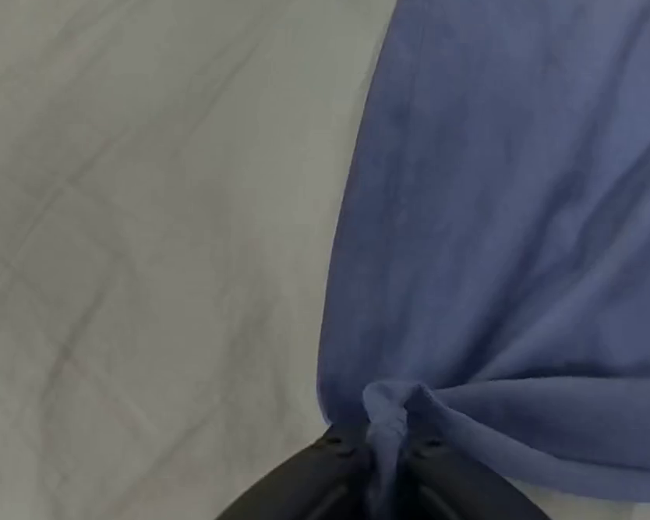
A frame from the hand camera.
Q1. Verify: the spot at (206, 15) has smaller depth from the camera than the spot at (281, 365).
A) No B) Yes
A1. A

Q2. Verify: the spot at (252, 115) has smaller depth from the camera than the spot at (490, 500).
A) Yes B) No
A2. B

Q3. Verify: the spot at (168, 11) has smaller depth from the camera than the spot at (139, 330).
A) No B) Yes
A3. A

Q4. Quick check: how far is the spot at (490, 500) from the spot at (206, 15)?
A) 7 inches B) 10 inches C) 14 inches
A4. B

